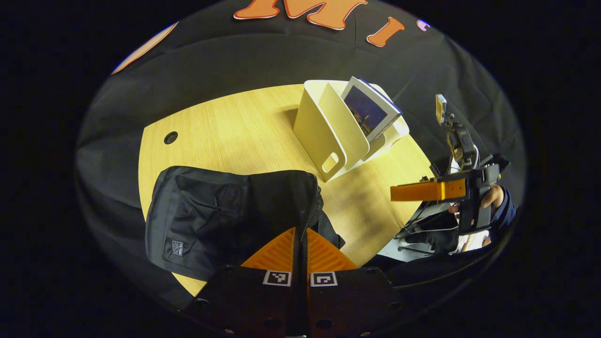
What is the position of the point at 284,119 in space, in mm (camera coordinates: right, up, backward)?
(-54, 217, -506)

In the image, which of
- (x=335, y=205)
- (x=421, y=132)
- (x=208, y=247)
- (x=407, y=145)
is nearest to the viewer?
(x=208, y=247)

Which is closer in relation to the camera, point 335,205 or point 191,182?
point 191,182

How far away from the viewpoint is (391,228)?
1.322ft

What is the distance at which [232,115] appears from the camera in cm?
46.9

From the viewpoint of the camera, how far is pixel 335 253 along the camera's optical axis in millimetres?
95

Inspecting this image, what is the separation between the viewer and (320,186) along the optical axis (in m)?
0.420

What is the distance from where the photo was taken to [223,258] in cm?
25.3

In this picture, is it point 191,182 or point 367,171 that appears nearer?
point 191,182

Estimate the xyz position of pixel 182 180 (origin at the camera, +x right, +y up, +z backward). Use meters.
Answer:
(-0.276, -0.022, -0.278)

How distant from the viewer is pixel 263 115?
0.497 meters

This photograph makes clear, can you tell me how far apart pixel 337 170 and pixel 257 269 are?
0.312 metres

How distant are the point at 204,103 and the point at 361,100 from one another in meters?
0.584

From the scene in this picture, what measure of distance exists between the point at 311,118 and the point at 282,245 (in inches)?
13.33

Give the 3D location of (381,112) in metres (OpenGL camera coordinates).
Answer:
(0.201, 0.165, -0.299)

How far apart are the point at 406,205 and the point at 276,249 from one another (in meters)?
0.562

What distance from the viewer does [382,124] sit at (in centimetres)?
31.5

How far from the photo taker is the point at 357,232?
1.236 feet

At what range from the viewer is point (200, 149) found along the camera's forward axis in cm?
38.4

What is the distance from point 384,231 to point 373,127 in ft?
1.184

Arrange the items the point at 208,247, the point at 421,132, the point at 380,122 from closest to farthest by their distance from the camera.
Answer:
the point at 208,247 → the point at 380,122 → the point at 421,132

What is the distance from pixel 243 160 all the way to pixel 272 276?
381 mm
